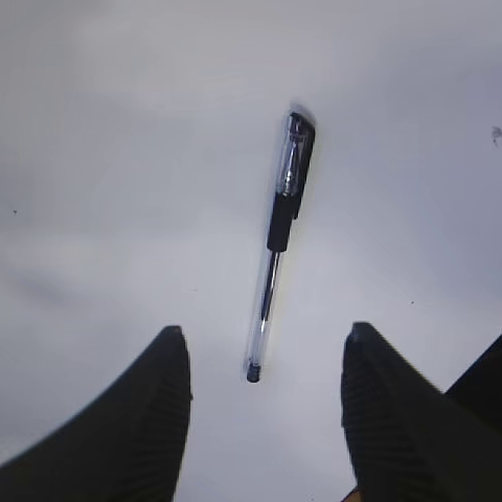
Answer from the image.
The up/down move of the end effector in its own frame that lines it up with the pen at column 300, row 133 is 1.7 cm up.
Along where the gripper points, the separation between its tips and the pen is 13.0 cm.
In the left-right direction, the pen is displaced from the claw by 2.0 cm right.
